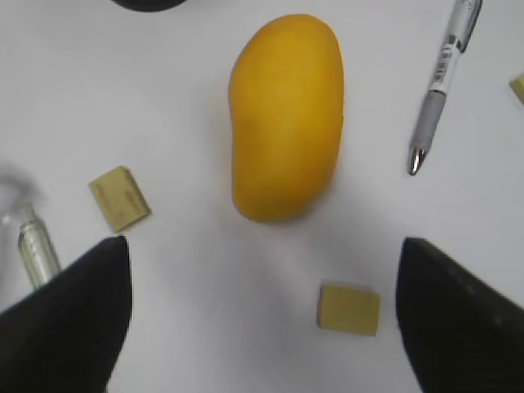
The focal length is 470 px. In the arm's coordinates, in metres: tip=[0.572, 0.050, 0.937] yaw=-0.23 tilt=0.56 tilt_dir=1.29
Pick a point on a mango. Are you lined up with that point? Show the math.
Mango: pixel (285, 117)
Where the gripper would land: (249, 251)
Gap right in the image: about 0.016 m
Gap up in the image: about 0.066 m
Image right, in the arm's axes = (cos(yaw), sin(yaw)) = (cos(-0.23), sin(-0.23)) = (0.974, -0.228)
Image up, in the arm's axes = (-sin(yaw), cos(yaw)) = (0.228, 0.974)
Move = gap right * image right + gap up * image up = 0.016 * (0.974, -0.228) + 0.066 * (0.228, 0.974) = (0.031, 0.061) m
Target = tip + move = (0.572, 0.050) + (0.031, 0.061) = (0.603, 0.111) m
Distance to move = sqrt(0.031^2 + 0.061^2) = 0.068 m
Lined up (within 0.02 m)? 0.068 >= 0.02, so no
